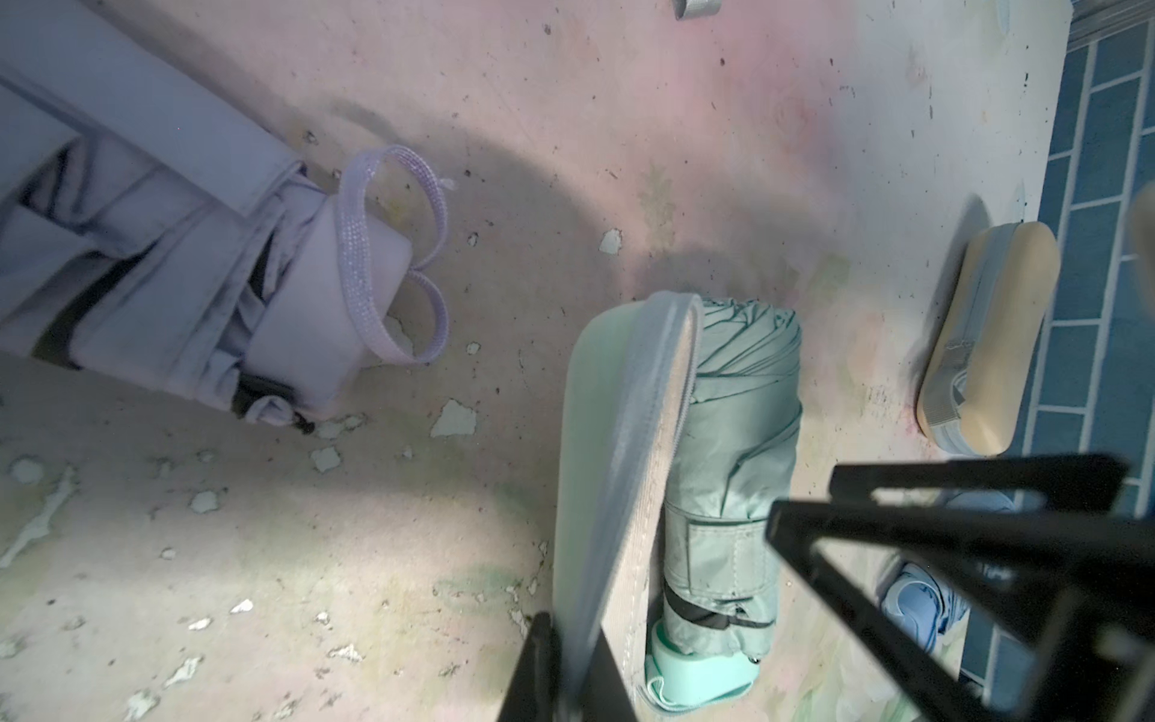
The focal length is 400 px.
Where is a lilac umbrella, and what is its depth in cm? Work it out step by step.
Position in the image: (186, 281)
Endpoints: (161, 390), (240, 112)
Apparent size = √((240 − 161)² + (390 − 112)²) = 289 px
Physical size ≈ 6.1 cm
Distance from the camera = focal length × physical size / apparent size = 400 × 6.1 / 289 = 8.4 cm
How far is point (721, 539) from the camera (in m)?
0.146
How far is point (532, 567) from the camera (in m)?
0.166
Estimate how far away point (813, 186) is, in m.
0.232
